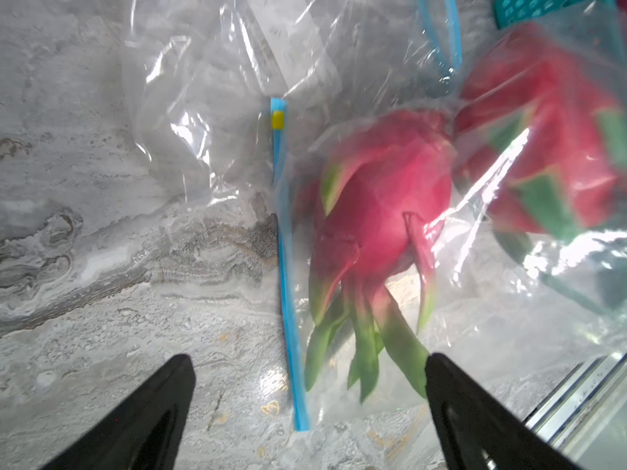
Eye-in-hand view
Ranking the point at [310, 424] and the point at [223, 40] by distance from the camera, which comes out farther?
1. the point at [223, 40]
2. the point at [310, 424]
2

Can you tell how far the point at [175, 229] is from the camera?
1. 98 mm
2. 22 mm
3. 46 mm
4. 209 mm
4

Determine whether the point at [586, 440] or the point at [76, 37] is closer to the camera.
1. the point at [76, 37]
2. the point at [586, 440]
1

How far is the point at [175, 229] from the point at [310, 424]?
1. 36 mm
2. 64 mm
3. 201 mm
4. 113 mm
3

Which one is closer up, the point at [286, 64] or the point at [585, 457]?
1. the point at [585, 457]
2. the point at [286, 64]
2

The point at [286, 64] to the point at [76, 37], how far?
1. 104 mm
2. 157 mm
2

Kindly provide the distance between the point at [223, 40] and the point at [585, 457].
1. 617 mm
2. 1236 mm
1

